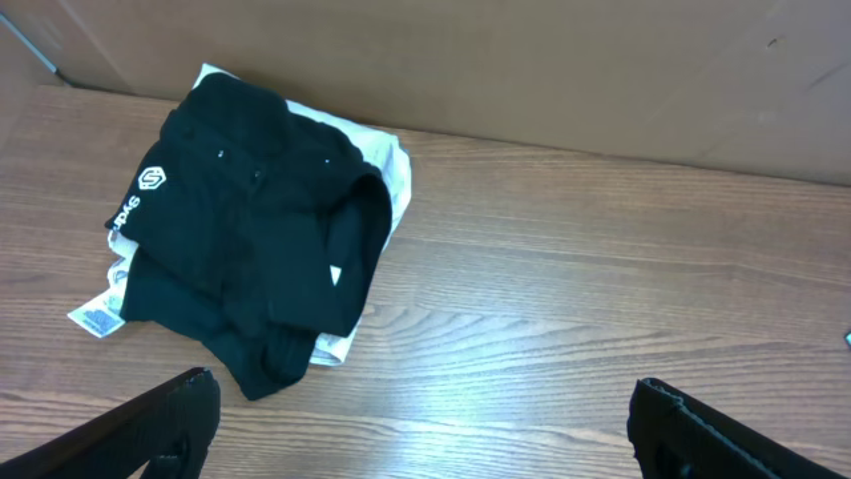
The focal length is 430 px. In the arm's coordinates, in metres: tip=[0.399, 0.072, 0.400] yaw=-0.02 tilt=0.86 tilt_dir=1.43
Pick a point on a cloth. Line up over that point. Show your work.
Cloth: pixel (255, 205)
Spot straight below the gripper: (371, 416)
Gap right in the picture ~ -0.114 m
Gap up in the picture ~ 0.169 m
Picture right, in the arm's axes = (cos(yaw), sin(yaw)) = (cos(-0.02), sin(-0.02)) = (1.000, -0.020)
Picture up, in the arm's axes = (-sin(yaw), cos(yaw)) = (0.020, 1.000)
Move = gap right * picture right + gap up * picture up = -0.114 * (1.000, -0.020) + 0.169 * (0.020, 1.000) = (-0.111, 0.171) m
New position = tip + move = (0.399, 0.072) + (-0.111, 0.171) = (0.288, 0.243) m
Length of the move = sqrt((-0.111)**2 + 0.171**2) = 0.204 m
Lined up already (within 0.02 m)? 0.204 >= 0.02, so no
